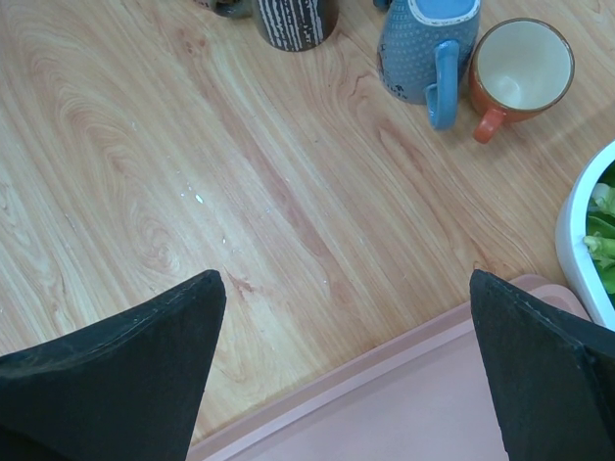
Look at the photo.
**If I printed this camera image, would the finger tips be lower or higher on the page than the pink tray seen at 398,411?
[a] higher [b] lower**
[a] higher

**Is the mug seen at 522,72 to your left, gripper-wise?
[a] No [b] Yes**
[a] No

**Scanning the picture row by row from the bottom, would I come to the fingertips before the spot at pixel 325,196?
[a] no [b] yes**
[b] yes

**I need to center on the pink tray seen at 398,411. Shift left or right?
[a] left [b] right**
[b] right

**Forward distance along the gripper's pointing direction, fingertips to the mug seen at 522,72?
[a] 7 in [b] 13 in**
[a] 7 in

